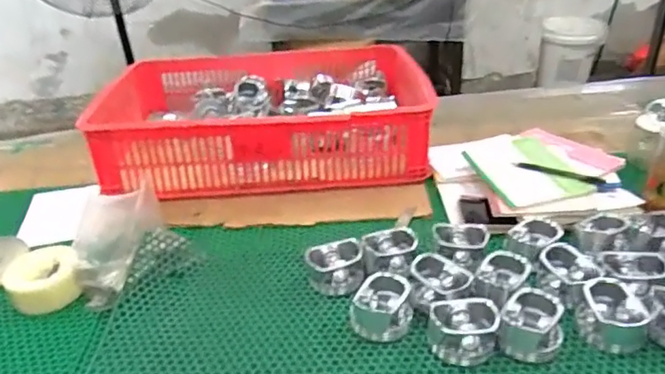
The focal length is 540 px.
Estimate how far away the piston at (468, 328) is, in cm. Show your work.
Edge pixels: (426, 329), (498, 329)
True size ≈ 8.3 cm
Size in the image = 498 - 426 = 72 px
Depth = focal length * true size / size in the image = 540 * 8.3 / 72 = 62.2 cm
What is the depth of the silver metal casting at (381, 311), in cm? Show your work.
Edge pixels: (381, 272), (381, 342)
True size ≈ 8.7 cm
Size in the image = 342 - 272 = 70 px
Depth = focal length * true size / size in the image = 540 * 8.7 / 70 = 67.1 cm
